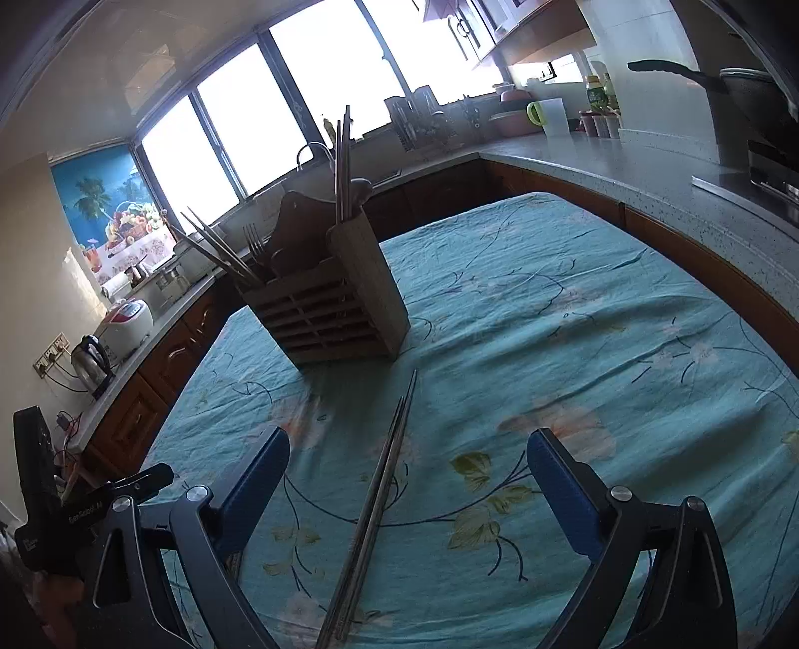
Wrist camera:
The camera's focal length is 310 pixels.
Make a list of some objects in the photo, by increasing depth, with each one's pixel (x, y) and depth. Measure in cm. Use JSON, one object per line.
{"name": "wooden chopstick", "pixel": [354, 587], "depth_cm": 13.9}
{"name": "wooden utensil holder", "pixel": [350, 304], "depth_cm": 26.8}

